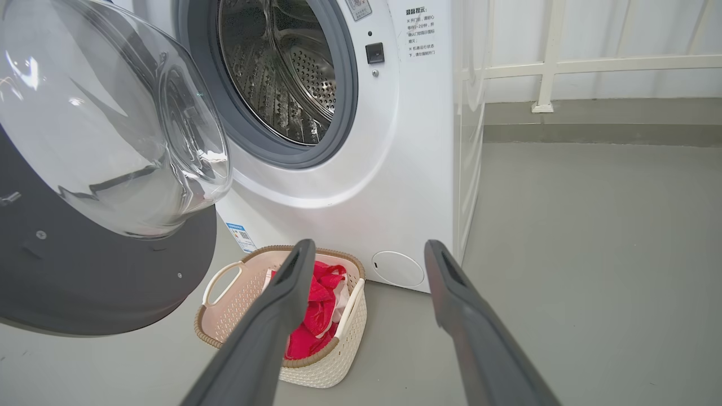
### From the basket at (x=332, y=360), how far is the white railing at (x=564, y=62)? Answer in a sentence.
The direct distance between the basket at (x=332, y=360) and the white railing at (x=564, y=62) works out to 46.2 inches.

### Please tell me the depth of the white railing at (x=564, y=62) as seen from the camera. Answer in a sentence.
The white railing at (x=564, y=62) is at a depth of 36.1 inches.

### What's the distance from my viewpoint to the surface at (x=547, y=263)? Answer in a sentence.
The z-distance from the camera to the surface at (x=547, y=263) is 22.9 inches.

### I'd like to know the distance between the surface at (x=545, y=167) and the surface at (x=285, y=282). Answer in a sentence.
The distance from the surface at (x=545, y=167) to the surface at (x=285, y=282) is 39.2 inches.

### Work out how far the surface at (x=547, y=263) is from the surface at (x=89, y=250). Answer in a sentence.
Measured in 3D, the distance from the surface at (x=547, y=263) to the surface at (x=89, y=250) is 28.5 inches.

